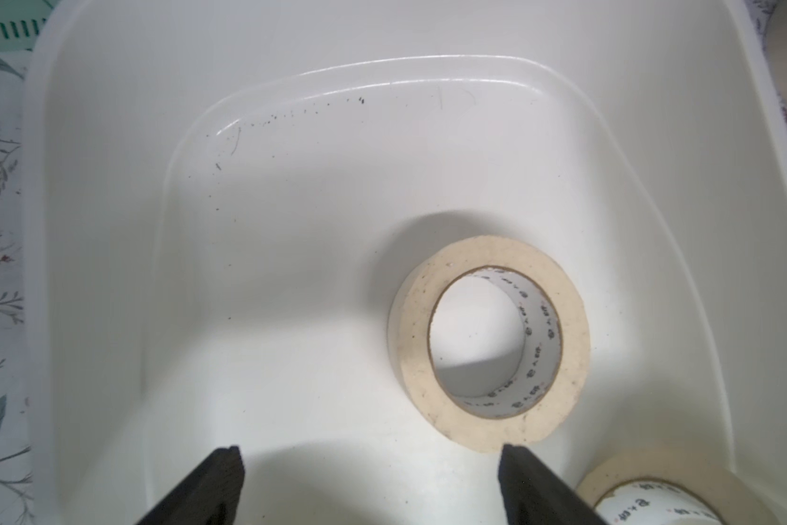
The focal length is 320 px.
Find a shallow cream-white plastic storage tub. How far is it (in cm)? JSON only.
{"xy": [264, 150], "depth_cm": 21.9}
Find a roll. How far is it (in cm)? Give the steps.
Position in the image: (516, 414)
Edge pixels: (438, 252), (547, 435)
Size in the image = √((547 − 438)² + (435 − 252)²) = 213 px
True size ≈ 10.6 cm
Depth = focal length × true size ÷ size in the image = 320 × 10.6 ÷ 213 = 15.9 cm
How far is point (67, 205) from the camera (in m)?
0.134
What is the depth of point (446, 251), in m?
0.168
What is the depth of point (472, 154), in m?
0.225
